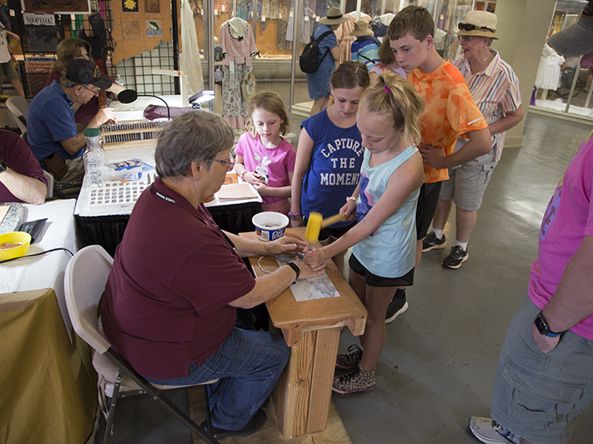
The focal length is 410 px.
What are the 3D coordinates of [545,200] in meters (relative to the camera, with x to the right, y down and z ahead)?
(2.71, -0.24, 4.54)

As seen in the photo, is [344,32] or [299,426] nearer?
[299,426]

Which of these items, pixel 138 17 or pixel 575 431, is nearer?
pixel 575 431

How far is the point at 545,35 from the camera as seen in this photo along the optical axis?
5593 millimetres

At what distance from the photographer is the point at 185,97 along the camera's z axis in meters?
3.74

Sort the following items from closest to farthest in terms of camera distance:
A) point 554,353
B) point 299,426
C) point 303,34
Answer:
point 554,353
point 299,426
point 303,34

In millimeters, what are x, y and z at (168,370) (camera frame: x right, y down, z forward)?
(-428, 498, 1381)

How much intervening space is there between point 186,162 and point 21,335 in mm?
801

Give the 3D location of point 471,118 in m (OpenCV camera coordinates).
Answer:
(0.83, -0.49, 1.97)

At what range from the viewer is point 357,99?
2019 mm

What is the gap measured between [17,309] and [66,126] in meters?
1.79

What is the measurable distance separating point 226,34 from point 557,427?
536 cm

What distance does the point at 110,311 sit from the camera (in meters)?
1.40

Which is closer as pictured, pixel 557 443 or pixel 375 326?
pixel 557 443

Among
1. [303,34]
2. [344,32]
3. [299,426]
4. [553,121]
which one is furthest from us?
[553,121]

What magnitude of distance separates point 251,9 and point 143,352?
6878 millimetres

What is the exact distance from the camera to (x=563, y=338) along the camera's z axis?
126 cm

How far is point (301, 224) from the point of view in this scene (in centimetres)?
240

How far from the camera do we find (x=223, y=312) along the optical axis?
1.43m

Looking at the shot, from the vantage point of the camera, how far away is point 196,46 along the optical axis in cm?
531

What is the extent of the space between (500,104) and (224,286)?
2.51 m

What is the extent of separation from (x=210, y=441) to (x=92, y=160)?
6.01ft

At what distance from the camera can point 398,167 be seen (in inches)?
61.3
